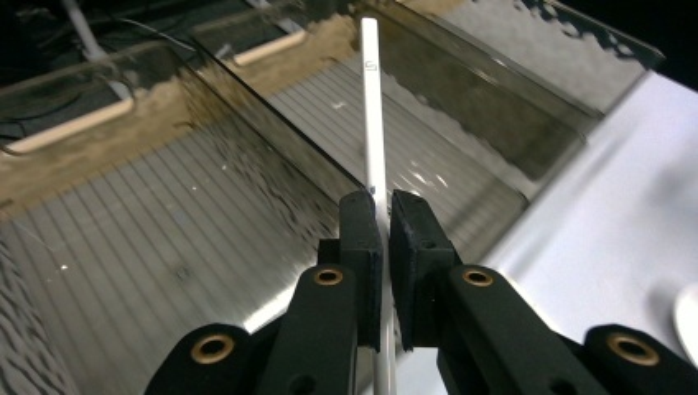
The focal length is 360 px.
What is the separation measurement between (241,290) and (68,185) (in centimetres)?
15.7

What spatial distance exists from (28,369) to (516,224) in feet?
1.031

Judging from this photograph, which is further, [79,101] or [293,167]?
[79,101]

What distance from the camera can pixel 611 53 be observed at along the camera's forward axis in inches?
14.10

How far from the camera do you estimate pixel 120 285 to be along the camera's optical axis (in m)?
0.227

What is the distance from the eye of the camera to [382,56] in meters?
0.363

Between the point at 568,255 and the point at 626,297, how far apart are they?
0.153ft

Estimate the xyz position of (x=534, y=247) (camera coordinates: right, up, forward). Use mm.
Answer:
(145, -39, 278)

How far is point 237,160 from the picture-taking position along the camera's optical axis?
0.279 meters

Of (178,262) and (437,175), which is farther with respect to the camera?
(437,175)

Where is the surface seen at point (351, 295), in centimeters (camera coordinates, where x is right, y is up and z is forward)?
(0.0, -1.8, 6.5)

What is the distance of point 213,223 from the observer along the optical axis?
258 mm

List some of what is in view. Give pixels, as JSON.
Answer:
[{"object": "white chopstick", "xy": [374, 107]}]

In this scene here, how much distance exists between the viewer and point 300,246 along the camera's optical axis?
0.256 meters

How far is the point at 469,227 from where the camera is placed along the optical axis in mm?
281

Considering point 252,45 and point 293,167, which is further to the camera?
point 252,45

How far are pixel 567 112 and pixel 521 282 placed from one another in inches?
5.16

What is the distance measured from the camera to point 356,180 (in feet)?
0.648
